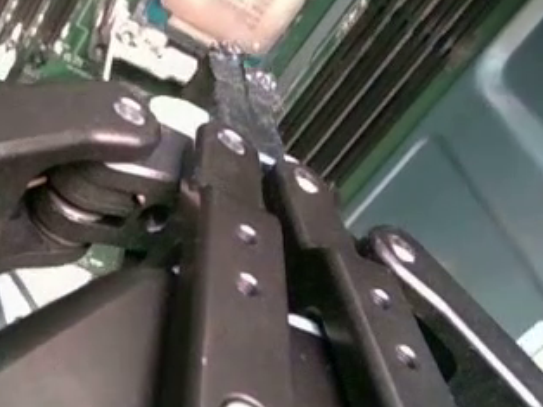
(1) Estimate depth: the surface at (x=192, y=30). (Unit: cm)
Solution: 23.1 cm.
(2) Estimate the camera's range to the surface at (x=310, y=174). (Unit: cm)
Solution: 13.6 cm.
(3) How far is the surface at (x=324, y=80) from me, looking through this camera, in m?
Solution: 0.254 m.
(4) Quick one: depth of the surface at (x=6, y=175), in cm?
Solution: 8.9 cm.
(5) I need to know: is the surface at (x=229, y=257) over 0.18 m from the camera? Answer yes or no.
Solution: No.
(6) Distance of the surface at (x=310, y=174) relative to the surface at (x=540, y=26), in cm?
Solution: 15.0 cm.
